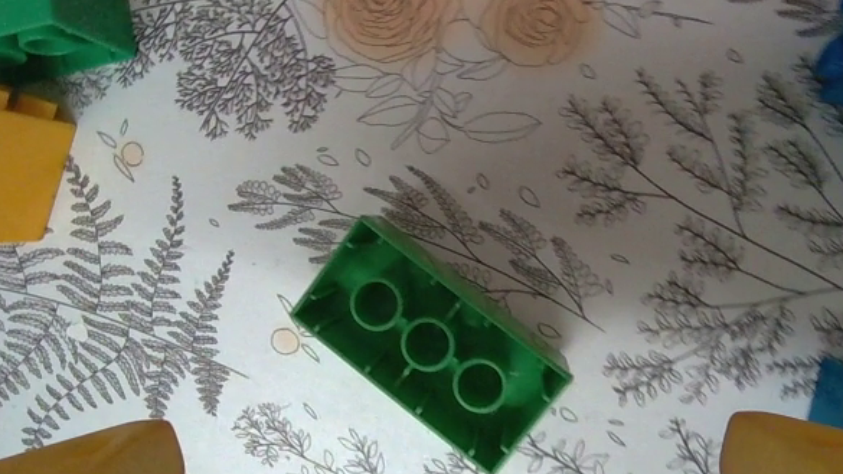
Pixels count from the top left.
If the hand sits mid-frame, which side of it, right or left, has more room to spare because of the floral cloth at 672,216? left
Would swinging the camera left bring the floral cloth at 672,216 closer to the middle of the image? no
